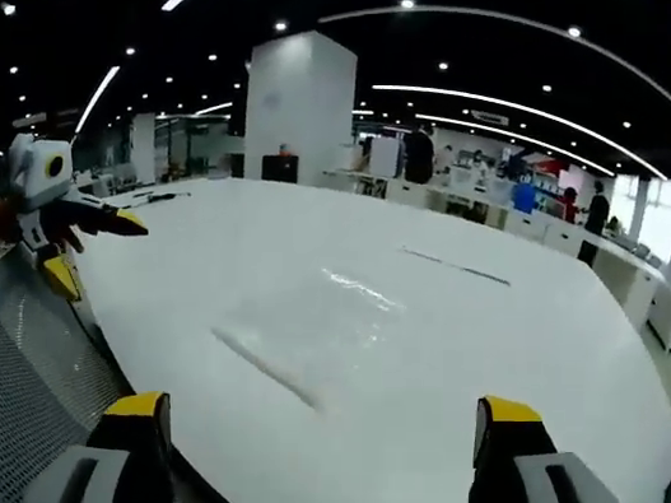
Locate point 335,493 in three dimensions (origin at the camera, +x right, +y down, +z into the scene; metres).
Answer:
(0.003, 0.171, 0.134)

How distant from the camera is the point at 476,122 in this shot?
4.35m

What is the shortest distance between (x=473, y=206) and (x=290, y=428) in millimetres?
4080

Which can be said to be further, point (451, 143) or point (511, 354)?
point (451, 143)

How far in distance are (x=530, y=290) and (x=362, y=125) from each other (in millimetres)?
5091

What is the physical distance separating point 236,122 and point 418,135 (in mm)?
2666

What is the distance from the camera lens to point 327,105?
2513 millimetres

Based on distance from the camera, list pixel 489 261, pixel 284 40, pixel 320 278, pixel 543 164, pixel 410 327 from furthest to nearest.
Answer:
pixel 543 164 → pixel 284 40 → pixel 489 261 → pixel 320 278 → pixel 410 327

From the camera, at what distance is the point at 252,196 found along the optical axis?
1.09 metres

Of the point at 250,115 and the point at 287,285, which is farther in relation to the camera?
the point at 250,115

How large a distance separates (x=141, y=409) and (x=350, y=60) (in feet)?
11.12

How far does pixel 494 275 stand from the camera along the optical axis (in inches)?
21.28

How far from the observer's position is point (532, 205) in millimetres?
1844

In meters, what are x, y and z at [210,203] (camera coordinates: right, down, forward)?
(-0.479, -0.193, 0.952)

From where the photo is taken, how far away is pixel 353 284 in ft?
1.44

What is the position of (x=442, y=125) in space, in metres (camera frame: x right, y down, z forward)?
(2.143, -2.535, 4.665)

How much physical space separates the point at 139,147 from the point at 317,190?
5.09 meters

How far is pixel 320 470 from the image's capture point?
6.00 inches

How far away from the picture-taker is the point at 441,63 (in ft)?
9.60

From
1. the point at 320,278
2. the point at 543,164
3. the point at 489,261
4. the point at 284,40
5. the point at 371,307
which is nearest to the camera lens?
the point at 371,307

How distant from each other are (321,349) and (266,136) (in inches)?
106.53

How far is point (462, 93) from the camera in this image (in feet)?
11.54

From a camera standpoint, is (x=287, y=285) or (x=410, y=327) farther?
(x=287, y=285)
